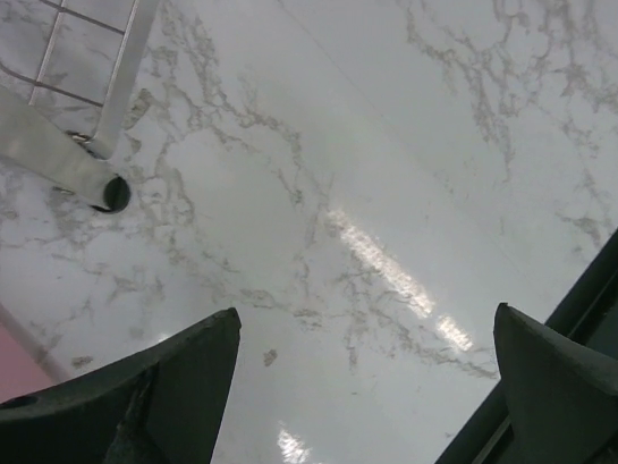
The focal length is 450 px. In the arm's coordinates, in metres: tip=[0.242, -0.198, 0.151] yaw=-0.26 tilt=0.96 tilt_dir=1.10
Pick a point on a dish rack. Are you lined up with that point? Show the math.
Dish rack: at (66, 158)
Going straight down, the gripper lands at: (305, 302)
Gap right in the picture ≈ -0.106 m
Gap up in the picture ≈ 0.061 m
Picture right, in the arm's axes = (cos(yaw), sin(yaw)) = (cos(-0.26), sin(-0.26)) = (0.966, -0.257)
Picture up, in the arm's axes = (-sin(yaw), cos(yaw)) = (0.257, 0.966)
Move = gap right × picture right + gap up × picture up = -0.106 × (0.966, -0.257) + 0.061 × (0.257, 0.966) = (-0.087, 0.086) m
New position = tip + move = (0.242, -0.198) + (-0.087, 0.086) = (0.155, -0.112) m
Length of the move = √((-0.087)² + 0.086²) = 0.122 m
Lined up (within 0.02 m)? 0.122 ≥ 0.02, so no
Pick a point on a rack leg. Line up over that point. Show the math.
Rack leg: at (31, 141)
Going straight down, the gripper lands at: (305, 302)
Gap right in the picture ≈ -0.107 m
Gap up in the picture ≈ 0.059 m
Picture right, in the arm's axes = (cos(yaw), sin(yaw)) = (cos(-0.26), sin(-0.26)) = (0.966, -0.257)
Picture up, in the arm's axes = (-sin(yaw), cos(yaw)) = (0.257, 0.966)
Move = gap right × picture right + gap up × picture up = -0.107 × (0.966, -0.257) + 0.059 × (0.257, 0.966) = (-0.088, 0.084) m
New position = tip + move = (0.242, -0.198) + (-0.088, 0.084) = (0.154, -0.114) m
Length of the move = √((-0.088)² + 0.084²) = 0.122 m
Lined up before the move (within 0.02 m)? 0.122 ≥ 0.02, so no
